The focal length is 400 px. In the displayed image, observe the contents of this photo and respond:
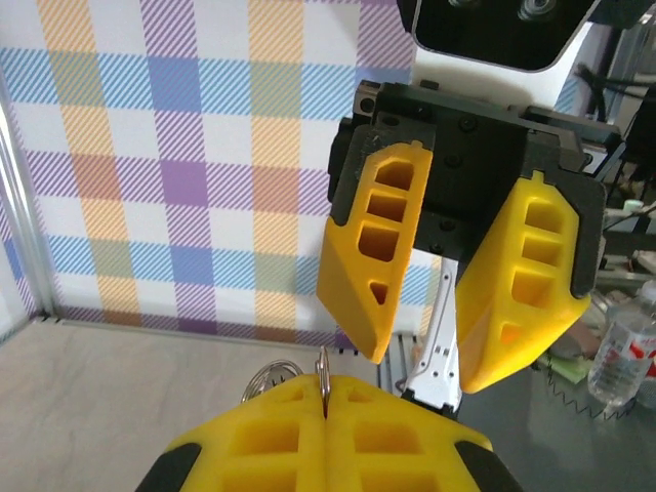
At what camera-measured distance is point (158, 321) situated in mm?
900

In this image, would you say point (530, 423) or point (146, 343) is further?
point (146, 343)

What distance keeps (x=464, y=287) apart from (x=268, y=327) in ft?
2.519

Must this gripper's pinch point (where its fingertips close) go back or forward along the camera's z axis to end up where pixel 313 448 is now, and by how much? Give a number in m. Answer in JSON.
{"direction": "back", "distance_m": 0.030}

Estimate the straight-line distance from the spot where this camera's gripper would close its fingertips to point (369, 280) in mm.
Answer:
32

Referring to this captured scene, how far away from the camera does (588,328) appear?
848 millimetres

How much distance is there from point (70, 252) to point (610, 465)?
103.8 cm

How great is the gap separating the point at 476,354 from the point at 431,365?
1.277 feet

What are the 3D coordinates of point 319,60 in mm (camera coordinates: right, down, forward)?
(-5, -301, 647)

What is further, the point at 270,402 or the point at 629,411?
the point at 629,411

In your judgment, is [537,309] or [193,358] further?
[193,358]

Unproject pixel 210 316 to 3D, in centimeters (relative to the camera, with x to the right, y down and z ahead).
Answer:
(-24.4, 15.1, 88.0)

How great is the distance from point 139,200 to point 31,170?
0.218m

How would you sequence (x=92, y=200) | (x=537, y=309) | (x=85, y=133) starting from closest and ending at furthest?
(x=537, y=309)
(x=85, y=133)
(x=92, y=200)

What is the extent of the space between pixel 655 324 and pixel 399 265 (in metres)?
0.727

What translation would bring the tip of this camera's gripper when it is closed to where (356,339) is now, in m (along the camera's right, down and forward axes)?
(0.009, -0.009, 0.021)

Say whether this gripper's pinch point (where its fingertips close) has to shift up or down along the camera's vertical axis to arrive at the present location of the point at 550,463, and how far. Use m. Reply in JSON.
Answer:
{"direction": "down", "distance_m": 0.282}

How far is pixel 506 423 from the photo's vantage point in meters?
0.646

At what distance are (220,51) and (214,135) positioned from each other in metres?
0.138

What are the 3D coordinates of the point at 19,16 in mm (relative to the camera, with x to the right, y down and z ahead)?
(-498, -380, 659)

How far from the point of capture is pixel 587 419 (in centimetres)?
66.1

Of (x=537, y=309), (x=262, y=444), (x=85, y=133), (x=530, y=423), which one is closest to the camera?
(x=262, y=444)

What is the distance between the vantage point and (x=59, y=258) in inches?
33.61

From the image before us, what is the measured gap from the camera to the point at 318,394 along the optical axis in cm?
8.0

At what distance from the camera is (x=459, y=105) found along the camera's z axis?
13.9cm

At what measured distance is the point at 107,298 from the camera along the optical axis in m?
0.888

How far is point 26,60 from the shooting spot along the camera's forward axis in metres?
0.688
